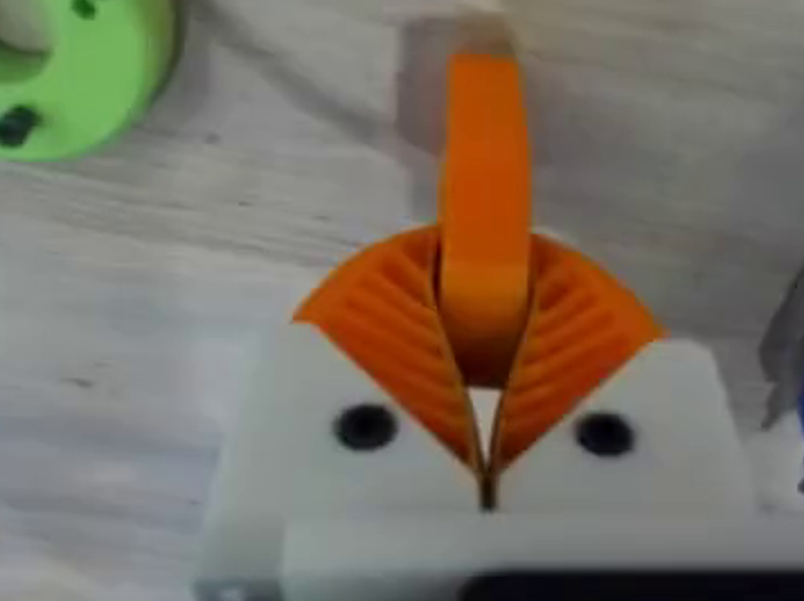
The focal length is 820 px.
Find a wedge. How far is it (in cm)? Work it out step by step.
Pixel: (485, 190)
Opposite edges: (440, 208), (532, 208)
Span in pixels = 532 − 440 = 92 px
True span ≈ 2.1 cm
Depth = focal length × true span / span in pixels = 820 × 2.1 / 92 = 18.7 cm
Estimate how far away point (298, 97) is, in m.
0.244
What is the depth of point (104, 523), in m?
0.362
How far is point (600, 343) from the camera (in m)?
0.165
